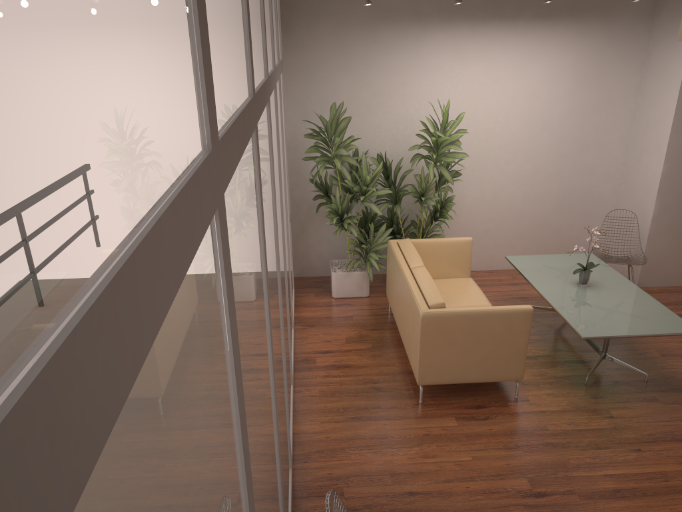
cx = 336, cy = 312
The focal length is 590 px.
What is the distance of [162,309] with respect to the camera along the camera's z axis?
2.01 feet

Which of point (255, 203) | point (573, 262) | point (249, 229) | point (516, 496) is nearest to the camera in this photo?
point (249, 229)

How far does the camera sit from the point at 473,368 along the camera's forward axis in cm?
460

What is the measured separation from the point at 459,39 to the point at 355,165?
181 centimetres

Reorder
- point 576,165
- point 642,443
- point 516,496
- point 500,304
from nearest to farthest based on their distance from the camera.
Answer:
1. point 516,496
2. point 642,443
3. point 500,304
4. point 576,165

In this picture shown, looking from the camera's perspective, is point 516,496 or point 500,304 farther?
point 500,304

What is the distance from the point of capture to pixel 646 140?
649 cm

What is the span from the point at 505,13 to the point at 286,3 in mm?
2290

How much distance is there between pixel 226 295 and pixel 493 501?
311cm

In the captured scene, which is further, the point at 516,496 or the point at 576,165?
the point at 576,165

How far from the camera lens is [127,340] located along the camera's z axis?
1.61 ft

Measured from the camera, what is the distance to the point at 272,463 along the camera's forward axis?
7.19 feet

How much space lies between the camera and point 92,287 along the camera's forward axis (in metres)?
0.43

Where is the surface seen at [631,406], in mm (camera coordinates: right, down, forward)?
(2317, 733, 4628)

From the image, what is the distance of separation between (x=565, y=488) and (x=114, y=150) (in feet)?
12.8

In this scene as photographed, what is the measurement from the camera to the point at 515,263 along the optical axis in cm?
596

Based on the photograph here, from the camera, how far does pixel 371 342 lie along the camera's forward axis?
18.6ft

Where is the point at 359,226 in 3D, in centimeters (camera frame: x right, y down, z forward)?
(26, -98, 663)

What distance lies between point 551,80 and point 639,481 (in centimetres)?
450

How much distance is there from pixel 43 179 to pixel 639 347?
19.6 ft

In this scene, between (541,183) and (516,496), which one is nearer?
(516,496)

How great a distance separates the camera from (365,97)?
21.0ft

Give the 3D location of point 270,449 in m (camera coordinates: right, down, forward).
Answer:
(-0.24, 0.49, 2.12)
